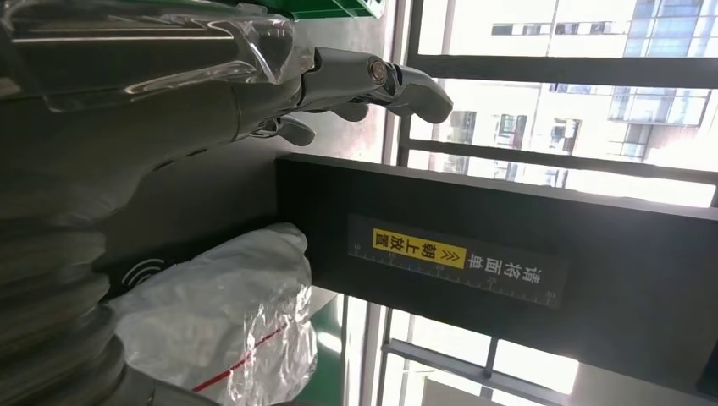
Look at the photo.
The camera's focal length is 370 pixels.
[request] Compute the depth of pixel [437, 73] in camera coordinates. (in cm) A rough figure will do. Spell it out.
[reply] Two hundred thirteen centimetres
